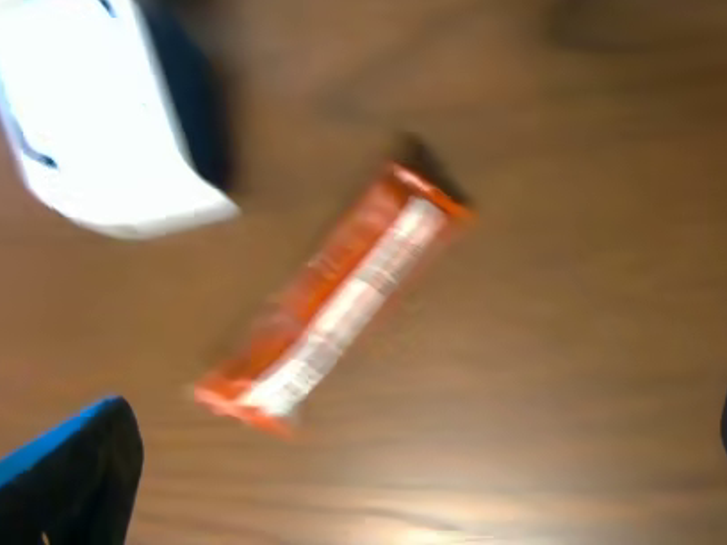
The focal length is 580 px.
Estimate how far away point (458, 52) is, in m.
0.331
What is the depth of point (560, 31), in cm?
31.9
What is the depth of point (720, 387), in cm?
28.4
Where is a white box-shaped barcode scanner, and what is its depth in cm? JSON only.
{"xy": [102, 100], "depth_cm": 28.8}
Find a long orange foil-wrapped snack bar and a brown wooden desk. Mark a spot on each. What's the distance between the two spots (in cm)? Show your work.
Long orange foil-wrapped snack bar: at (334, 305), depth ≈ 33.0 cm
Brown wooden desk: at (656, 171), depth ≈ 30.1 cm
Difference in the image plane ≈ 18.7 cm
Depth difference = 33.0 − 30.1 = 2.9 cm
Distance = √(difference in the image plane² + depth difference²) = √(18.7² + 2.9²) = 18.9 cm
